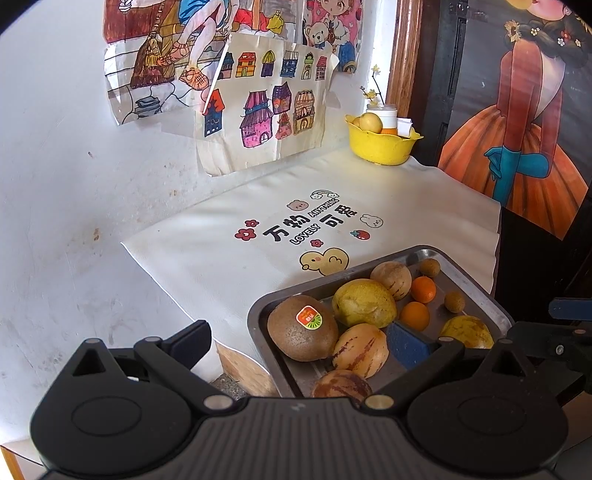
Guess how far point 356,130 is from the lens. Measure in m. It's 0.649m away.
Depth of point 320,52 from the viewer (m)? Estimated at 0.514m.
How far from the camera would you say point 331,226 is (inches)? Approximately 17.6in.
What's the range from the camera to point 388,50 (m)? Looks like 0.642m.
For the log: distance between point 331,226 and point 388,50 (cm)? It's about 61.9cm.
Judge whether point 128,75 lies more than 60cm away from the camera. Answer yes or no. No
